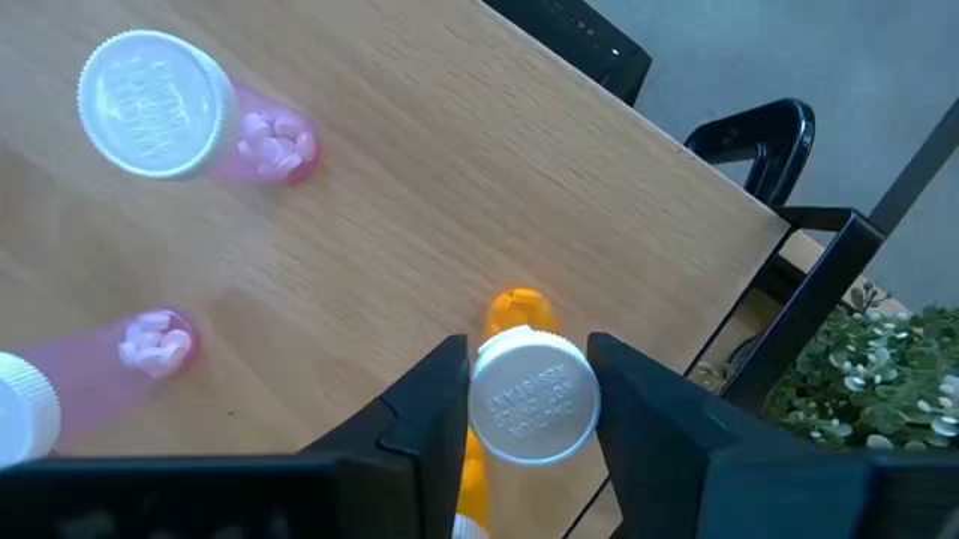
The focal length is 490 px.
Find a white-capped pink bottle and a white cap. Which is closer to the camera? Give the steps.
White-capped pink bottle: pixel (78, 376), depth ≈ 15.6 cm
White cap: pixel (534, 387), depth ≈ 9.4 cm
Comparison: 9.4 < 15.6
Closer to the camera: white cap
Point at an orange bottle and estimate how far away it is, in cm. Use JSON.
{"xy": [520, 307], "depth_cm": 15.2}
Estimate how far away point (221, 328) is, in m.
0.16
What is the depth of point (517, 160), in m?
0.15
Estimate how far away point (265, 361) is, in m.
0.16
